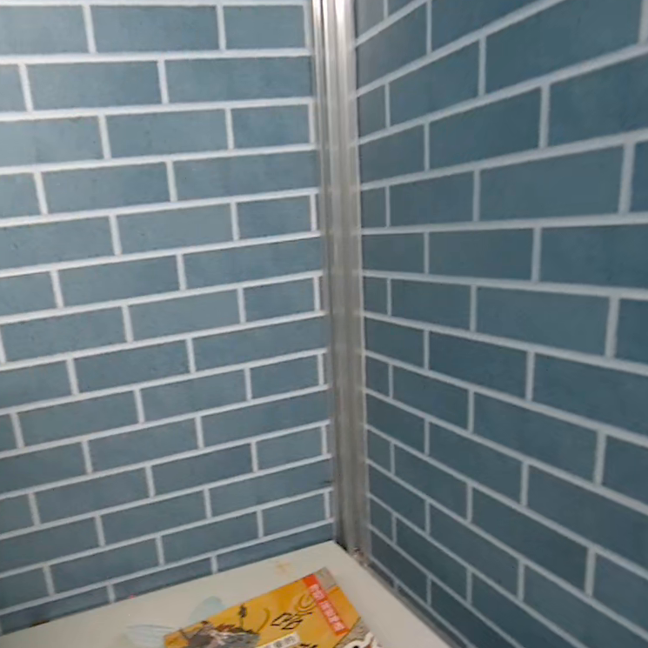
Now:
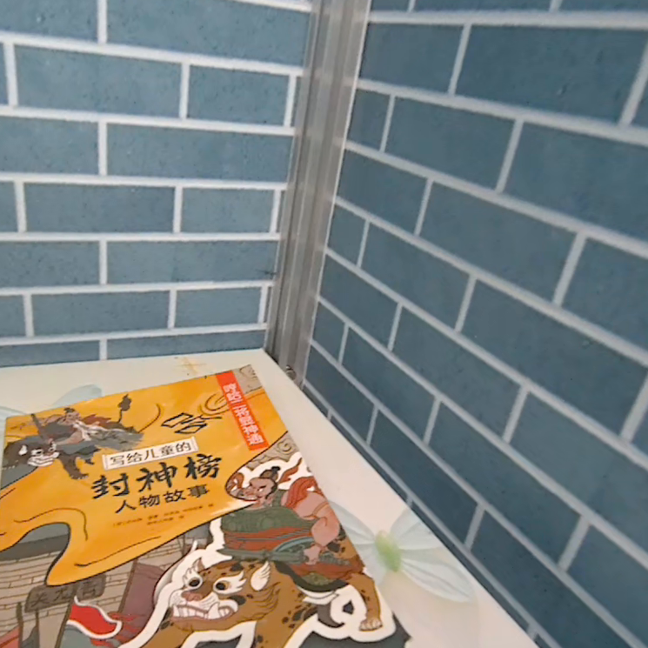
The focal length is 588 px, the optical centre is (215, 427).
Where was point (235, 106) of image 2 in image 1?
[283, 383]
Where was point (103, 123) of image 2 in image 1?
[198, 417]
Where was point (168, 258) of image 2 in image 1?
[252, 490]
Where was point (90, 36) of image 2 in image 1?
[185, 371]
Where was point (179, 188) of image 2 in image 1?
[253, 442]
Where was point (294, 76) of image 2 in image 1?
[320, 354]
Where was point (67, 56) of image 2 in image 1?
[172, 385]
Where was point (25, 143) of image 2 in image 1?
[150, 443]
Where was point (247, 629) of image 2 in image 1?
out of view
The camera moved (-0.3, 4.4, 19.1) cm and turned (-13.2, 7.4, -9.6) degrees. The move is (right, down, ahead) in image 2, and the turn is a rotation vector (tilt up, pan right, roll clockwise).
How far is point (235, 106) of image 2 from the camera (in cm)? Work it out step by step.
Same point in image 1: (283, 383)
Lens distortion: small, but non-square pixels can throw off triangulation
Depth ~ 47.3 cm
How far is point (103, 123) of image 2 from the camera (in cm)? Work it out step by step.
Same point in image 1: (198, 417)
Lens distortion: small, but non-square pixels can throw off triangulation
Depth ~ 44.5 cm
